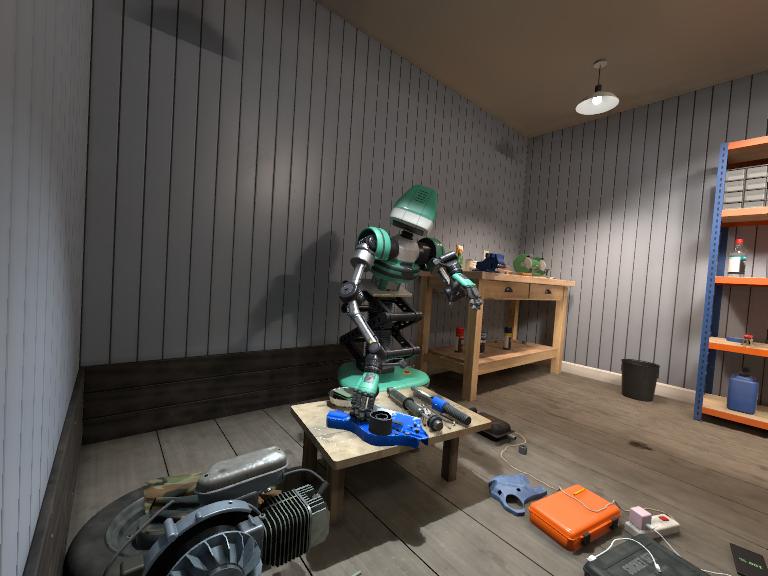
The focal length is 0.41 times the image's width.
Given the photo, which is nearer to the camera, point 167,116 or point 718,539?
point 718,539

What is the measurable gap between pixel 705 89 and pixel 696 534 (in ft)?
10.047

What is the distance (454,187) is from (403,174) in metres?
0.600

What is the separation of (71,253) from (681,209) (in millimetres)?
3680

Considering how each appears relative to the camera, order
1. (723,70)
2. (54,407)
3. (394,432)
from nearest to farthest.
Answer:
(54,407), (394,432), (723,70)

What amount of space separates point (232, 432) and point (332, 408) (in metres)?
0.669

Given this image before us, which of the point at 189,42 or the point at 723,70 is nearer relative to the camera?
the point at 189,42

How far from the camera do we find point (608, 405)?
235.7cm

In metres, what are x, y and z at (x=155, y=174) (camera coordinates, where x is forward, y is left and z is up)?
(1.532, 1.052, 0.523)

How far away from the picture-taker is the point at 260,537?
2.465 feet

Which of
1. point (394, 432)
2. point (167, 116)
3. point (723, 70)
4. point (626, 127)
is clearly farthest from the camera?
point (626, 127)

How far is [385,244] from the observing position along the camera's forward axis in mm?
1565

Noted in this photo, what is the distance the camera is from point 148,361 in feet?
5.064

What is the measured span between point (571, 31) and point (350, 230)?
184.8 centimetres

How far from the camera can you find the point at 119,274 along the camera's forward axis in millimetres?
1474

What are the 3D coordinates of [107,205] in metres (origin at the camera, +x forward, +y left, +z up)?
(1.432, 1.191, 0.355)

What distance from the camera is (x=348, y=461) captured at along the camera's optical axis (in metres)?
0.948

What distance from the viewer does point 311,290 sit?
2.075 meters

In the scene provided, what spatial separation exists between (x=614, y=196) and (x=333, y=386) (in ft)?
9.534

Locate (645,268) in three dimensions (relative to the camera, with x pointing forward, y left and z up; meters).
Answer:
(2.778, -2.184, 0.163)

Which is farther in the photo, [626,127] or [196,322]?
[626,127]

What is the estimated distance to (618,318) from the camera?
291.3 centimetres

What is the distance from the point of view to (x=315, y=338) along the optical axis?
2.116 metres
